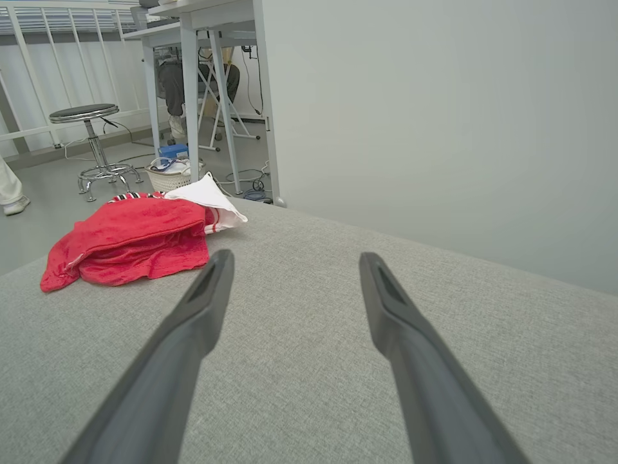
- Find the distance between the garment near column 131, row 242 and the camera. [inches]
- The camera is 14.0 inches from the garment near column 131, row 242.
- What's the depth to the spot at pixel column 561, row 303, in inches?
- It's 11.9 inches away.
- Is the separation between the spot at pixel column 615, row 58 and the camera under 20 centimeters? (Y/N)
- N.
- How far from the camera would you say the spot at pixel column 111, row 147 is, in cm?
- That's 260.5 centimeters.
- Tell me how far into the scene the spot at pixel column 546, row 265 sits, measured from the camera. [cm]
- It's 54.3 centimeters away.
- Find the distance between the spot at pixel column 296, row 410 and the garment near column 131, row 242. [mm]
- About 271 millimeters, straight-line.
